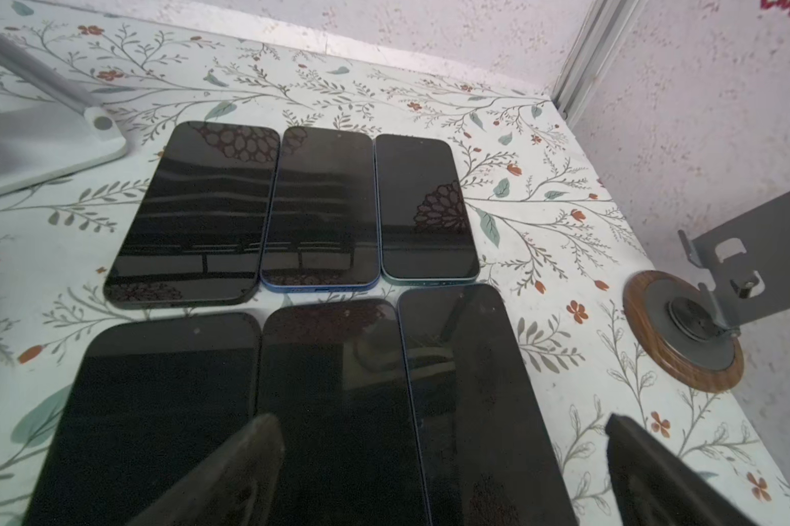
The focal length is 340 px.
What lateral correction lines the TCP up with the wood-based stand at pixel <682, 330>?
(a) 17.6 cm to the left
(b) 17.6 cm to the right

b

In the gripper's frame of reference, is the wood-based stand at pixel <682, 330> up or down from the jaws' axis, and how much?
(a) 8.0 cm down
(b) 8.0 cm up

a

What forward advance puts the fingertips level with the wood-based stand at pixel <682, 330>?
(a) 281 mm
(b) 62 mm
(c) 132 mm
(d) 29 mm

c

